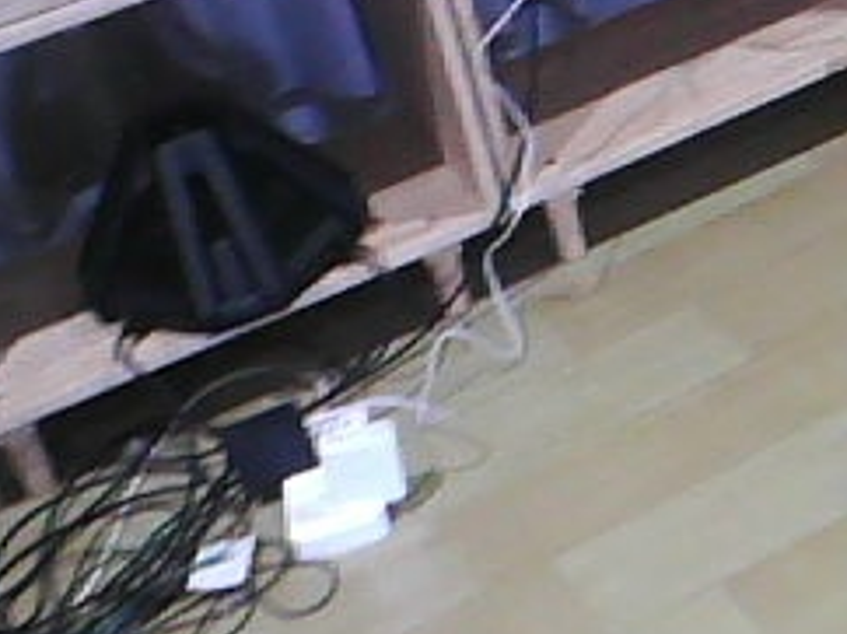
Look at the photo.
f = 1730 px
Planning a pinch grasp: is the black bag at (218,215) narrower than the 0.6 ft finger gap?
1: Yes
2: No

2: No

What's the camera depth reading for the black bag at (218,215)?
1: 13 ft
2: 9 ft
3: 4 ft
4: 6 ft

4: 6 ft

